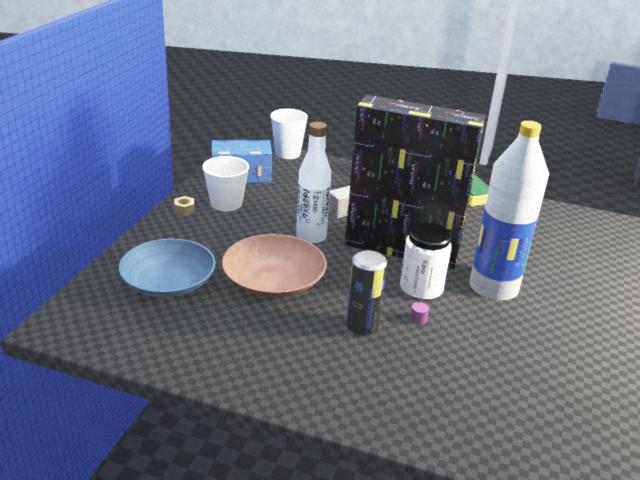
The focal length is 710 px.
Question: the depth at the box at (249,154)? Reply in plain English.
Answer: The box at (249,154) lies at roughly 5.0 feet from the camera.

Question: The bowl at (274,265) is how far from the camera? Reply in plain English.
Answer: In this image, the depth of the bowl at (274,265) is roughly 4.2 feet.

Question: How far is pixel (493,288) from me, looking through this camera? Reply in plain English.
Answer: The distance between the camera and pixel (493,288) comes out to 4.0 feet.

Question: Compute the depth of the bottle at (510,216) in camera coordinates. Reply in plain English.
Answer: The bottle at (510,216) appears at a camera distance of 3.8 feet.

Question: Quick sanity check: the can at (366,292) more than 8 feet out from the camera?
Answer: No

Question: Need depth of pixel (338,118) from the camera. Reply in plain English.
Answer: In this image, the depth of pixel (338,118) is roughly 13.1 feet.

